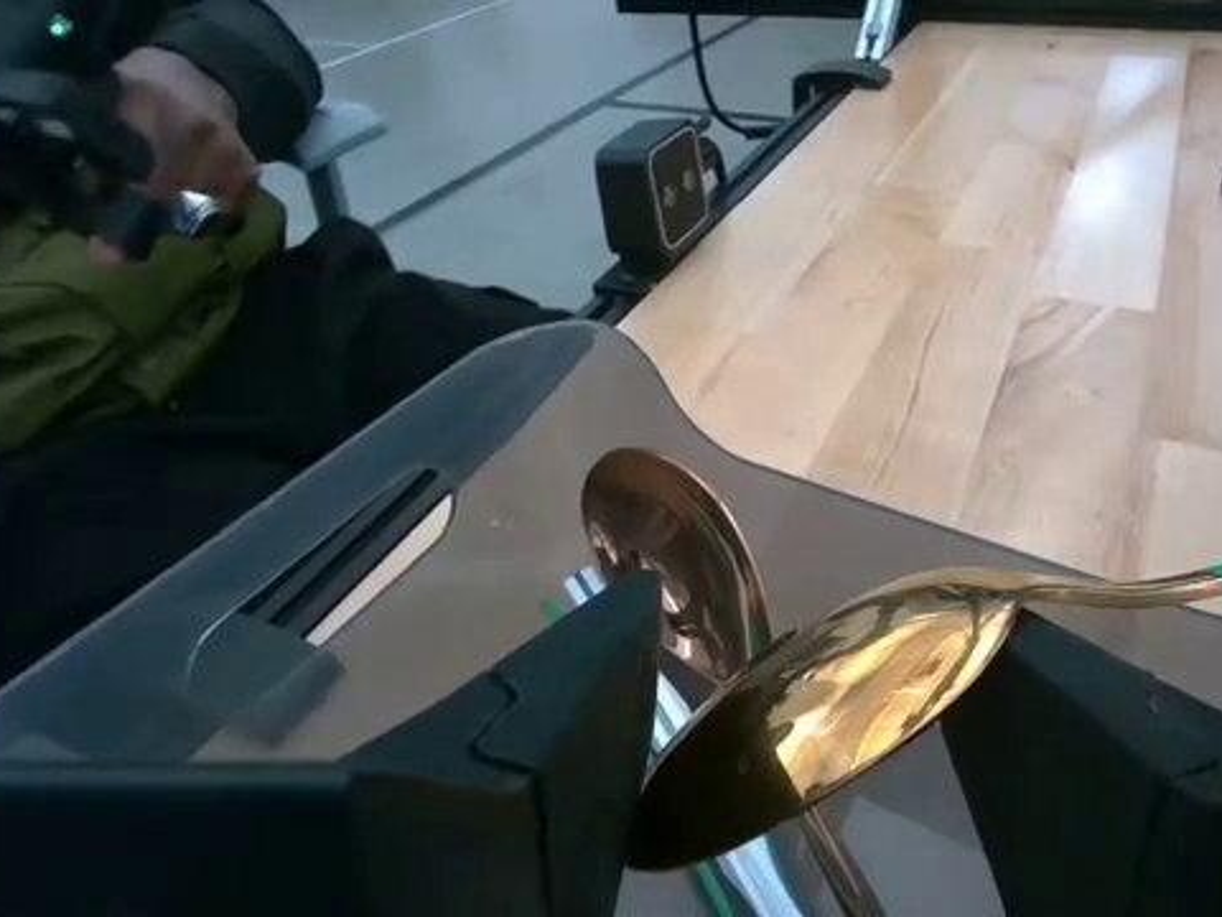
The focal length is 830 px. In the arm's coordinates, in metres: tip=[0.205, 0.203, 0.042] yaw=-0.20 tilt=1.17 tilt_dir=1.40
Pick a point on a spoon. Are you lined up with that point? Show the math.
Spoon: pixel (879, 663)
Spot straight below the gripper: (802, 823)
Error right in the picture: about 0.006 m
Error up in the picture: about -0.016 m (measured parallel to the ground, though from here the point appears above the landing spot)
Picture right, in the arm's axes = (cos(yaw), sin(yaw)) = (cos(-0.20), sin(-0.20)) = (0.980, -0.199)
Picture up, in the arm's axes = (-sin(yaw), cos(yaw)) = (0.199, 0.980)
Move = error right * picture right + error up * picture up = 0.006 * (0.980, -0.199) + (-0.016) * (0.199, 0.980) = (0.003, -0.017) m
New position = tip + move = (0.205, 0.203) + (0.003, -0.017) = (0.208, 0.186) m
Distance to move = sqrt(0.003^2 + (-0.017)^2) = 0.017 m
Lined up (within 0.02 m)? 0.017 < 0.02, so yes
